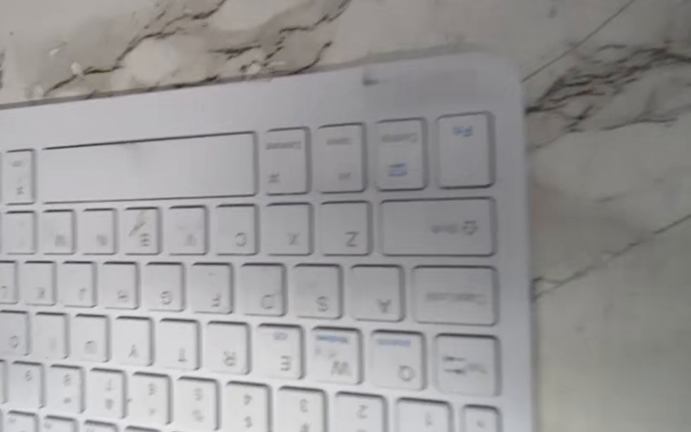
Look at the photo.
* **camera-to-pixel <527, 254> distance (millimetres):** 166
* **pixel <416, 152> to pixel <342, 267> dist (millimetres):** 39
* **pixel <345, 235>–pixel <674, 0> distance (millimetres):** 100
